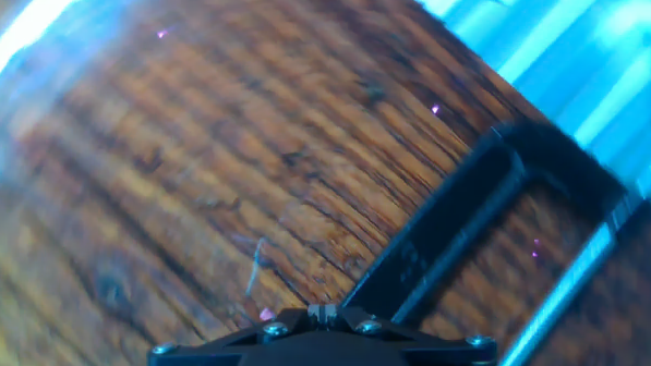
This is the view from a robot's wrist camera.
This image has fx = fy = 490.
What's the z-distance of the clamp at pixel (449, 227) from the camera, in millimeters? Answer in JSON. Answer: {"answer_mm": 378}
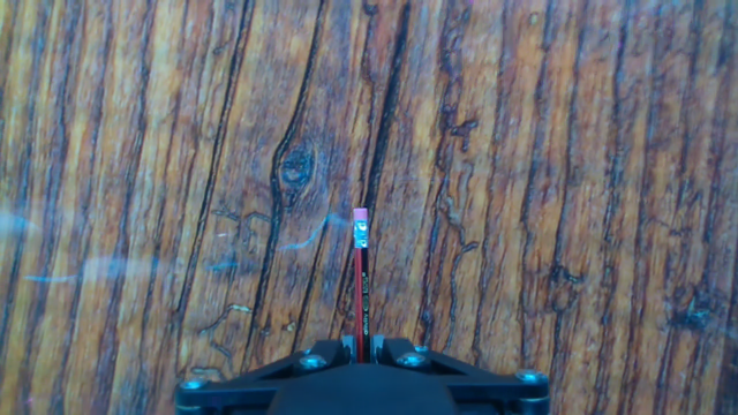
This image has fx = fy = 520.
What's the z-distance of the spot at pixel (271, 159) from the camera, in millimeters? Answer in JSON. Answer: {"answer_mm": 314}
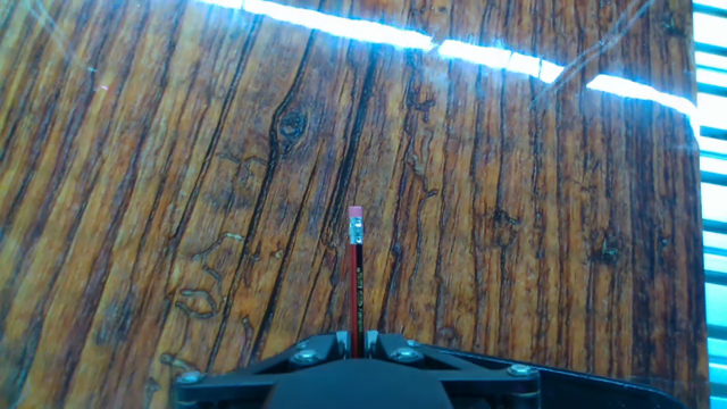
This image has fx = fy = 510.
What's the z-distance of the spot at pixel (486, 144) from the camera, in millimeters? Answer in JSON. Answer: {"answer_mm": 394}
